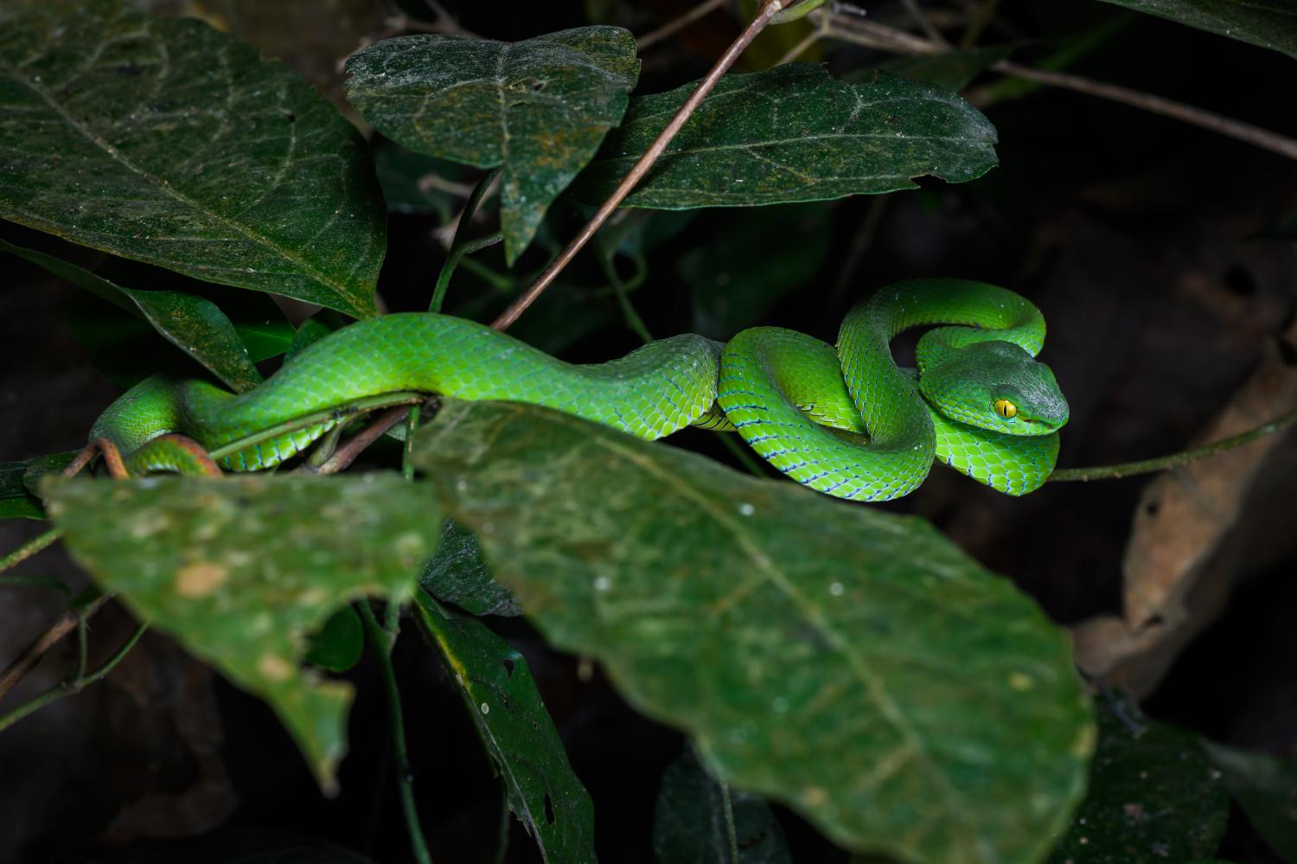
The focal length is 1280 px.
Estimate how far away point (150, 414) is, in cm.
29.2
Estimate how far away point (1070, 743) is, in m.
0.17
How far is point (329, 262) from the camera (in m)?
0.28
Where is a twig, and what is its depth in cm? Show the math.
Position in the image: (362, 440)
Edge pixels: (314, 472), (422, 397)
Apparent size = sqrt((422 - 314)^2 + (472 - 397)^2) = 131 px
True size: about 2.7 cm
Distance = focal length * true size / apparent size = 1280 * 2.7 / 131 = 26.4 cm
